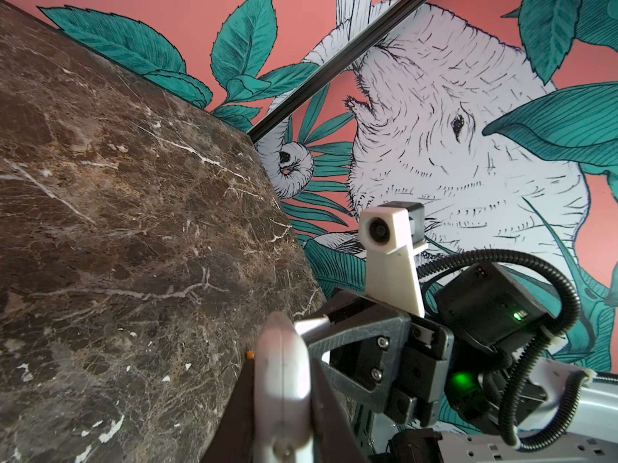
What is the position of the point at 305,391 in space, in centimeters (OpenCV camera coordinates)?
(-0.1, 4.2, 7.4)

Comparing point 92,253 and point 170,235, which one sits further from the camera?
point 170,235

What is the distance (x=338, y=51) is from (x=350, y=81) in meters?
0.08

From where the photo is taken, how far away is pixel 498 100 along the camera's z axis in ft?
2.07

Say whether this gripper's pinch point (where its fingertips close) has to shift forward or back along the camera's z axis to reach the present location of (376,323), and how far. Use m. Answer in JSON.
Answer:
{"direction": "forward", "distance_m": 0.090}

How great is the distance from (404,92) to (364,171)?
209mm

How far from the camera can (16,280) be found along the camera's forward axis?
181 millimetres

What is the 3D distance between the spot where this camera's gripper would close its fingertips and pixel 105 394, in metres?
0.21

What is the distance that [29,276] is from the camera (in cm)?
18.8

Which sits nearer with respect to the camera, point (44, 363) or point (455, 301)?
point (44, 363)

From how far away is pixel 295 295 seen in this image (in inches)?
22.49

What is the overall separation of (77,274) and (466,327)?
351mm

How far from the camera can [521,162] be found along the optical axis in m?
0.62

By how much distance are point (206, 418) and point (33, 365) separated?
0.17 m

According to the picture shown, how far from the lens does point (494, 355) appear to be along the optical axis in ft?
0.82

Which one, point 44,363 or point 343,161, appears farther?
point 343,161

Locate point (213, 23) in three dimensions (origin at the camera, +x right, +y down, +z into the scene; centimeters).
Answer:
(-18.5, -37.5, 47.0)

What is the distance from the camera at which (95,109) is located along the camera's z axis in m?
0.32

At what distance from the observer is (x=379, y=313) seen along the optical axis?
19.6 cm

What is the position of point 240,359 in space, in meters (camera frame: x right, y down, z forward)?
(-0.095, 0.163, 0.351)

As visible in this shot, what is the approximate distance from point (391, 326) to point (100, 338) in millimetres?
246

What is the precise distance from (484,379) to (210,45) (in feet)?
2.13

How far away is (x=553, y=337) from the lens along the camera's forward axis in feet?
0.74

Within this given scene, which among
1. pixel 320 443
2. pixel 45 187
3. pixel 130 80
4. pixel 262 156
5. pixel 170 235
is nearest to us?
pixel 320 443

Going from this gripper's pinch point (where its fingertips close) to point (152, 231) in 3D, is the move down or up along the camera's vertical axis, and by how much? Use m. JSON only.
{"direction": "up", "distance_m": 0.048}

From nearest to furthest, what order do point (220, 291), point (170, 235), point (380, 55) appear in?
1. point (170, 235)
2. point (220, 291)
3. point (380, 55)

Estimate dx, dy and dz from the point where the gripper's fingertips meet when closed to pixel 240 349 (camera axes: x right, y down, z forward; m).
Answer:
(-0.086, 0.106, 0.265)
